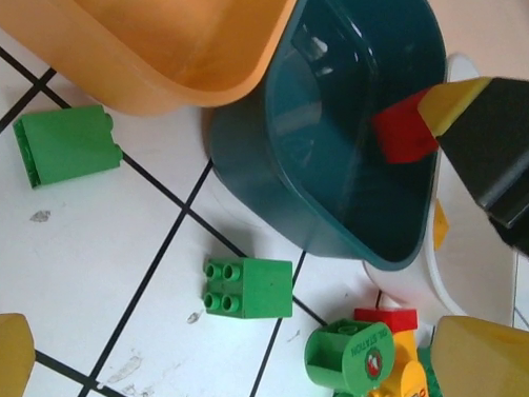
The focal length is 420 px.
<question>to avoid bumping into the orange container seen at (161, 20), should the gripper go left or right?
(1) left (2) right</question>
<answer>2</answer>
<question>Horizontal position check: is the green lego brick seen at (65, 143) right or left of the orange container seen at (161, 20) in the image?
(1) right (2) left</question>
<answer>2</answer>
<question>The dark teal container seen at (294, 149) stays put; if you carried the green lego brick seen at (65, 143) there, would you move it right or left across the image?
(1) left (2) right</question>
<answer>2</answer>
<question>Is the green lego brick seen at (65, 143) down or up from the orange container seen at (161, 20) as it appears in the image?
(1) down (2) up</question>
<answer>1</answer>
